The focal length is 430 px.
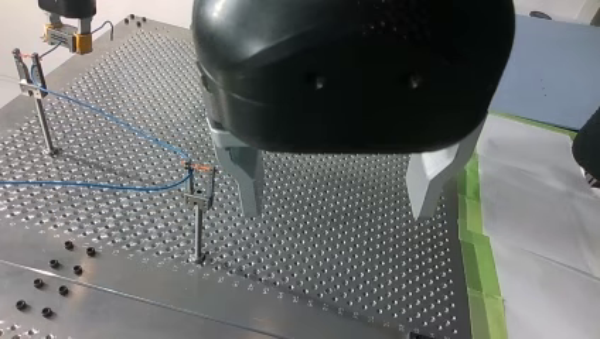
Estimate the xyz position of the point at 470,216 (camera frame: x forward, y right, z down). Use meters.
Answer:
(0.730, 0.281, 0.058)

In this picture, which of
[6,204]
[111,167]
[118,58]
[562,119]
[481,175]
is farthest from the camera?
[562,119]

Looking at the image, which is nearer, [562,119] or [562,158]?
[562,158]

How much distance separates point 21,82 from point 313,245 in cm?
45.6

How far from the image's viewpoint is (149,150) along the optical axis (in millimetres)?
709

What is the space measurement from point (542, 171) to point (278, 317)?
641 millimetres

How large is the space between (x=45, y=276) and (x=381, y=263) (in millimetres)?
433

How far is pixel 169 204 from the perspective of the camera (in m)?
0.633

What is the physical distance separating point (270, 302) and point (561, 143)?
783mm

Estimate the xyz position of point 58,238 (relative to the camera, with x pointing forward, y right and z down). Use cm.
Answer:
(55.8, -31.8, 7.1)

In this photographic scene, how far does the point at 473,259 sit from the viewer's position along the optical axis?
2.165 ft

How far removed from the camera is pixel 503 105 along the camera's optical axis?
40.71 inches

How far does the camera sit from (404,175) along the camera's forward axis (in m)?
0.781

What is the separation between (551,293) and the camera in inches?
25.11

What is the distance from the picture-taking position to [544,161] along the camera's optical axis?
2.939 feet

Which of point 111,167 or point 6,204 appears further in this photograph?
point 111,167

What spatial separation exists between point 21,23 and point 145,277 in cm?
164.0

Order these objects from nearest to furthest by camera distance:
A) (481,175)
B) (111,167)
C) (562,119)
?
(111,167)
(481,175)
(562,119)

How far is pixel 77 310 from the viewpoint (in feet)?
1.611

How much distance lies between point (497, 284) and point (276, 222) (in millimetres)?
337

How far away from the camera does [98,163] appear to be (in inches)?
26.36

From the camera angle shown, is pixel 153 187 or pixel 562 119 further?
pixel 562 119

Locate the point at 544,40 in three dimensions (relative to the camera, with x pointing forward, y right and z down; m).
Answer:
(1.298, 0.720, -0.430)
